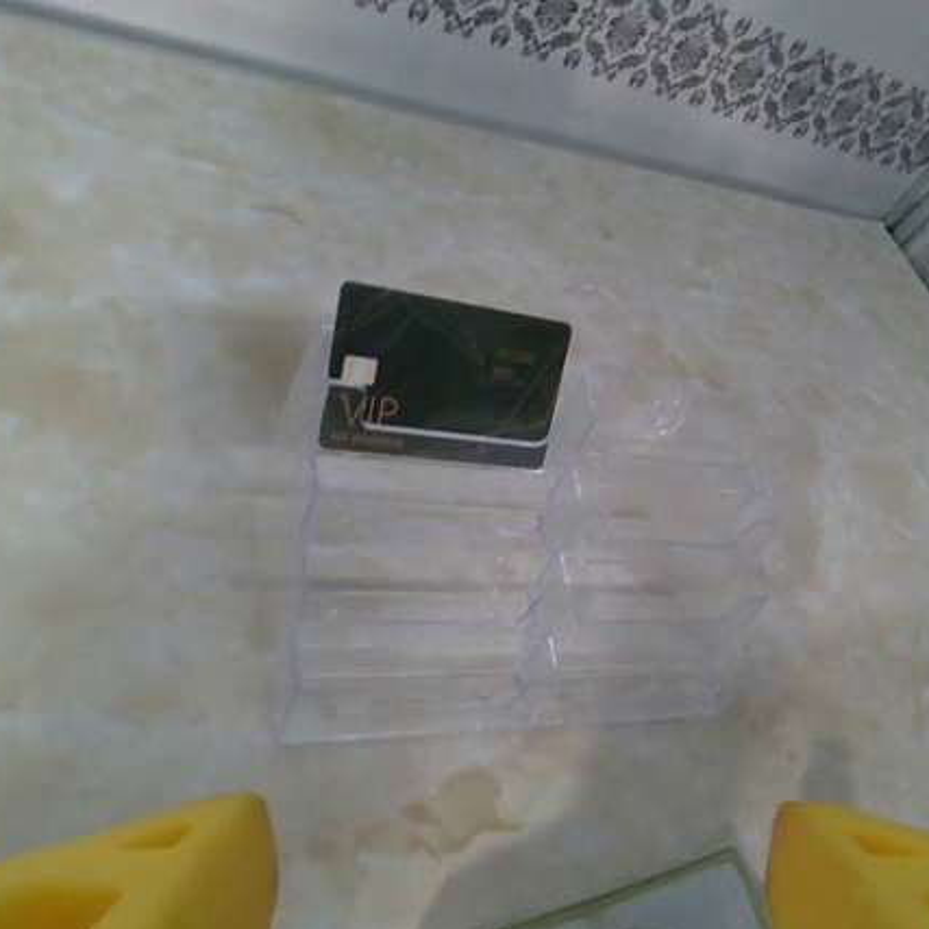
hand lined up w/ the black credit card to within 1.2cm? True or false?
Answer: false
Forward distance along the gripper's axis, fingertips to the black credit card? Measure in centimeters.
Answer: roughly 21.2cm
